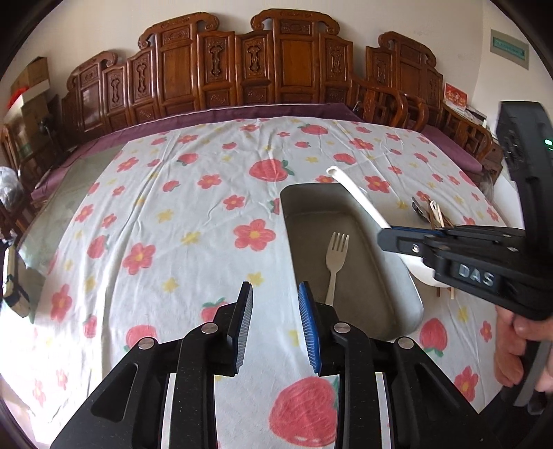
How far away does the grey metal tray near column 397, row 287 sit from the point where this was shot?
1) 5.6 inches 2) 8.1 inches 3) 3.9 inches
2
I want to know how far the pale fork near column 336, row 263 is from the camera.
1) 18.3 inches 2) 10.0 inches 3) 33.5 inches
2
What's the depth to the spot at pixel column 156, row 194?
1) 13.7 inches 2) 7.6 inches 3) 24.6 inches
1
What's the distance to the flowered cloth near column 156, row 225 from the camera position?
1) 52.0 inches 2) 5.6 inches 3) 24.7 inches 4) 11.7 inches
4
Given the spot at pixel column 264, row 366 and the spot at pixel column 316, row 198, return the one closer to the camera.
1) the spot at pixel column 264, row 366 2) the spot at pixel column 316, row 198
1
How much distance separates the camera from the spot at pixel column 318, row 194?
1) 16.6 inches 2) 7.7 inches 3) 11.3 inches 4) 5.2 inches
3
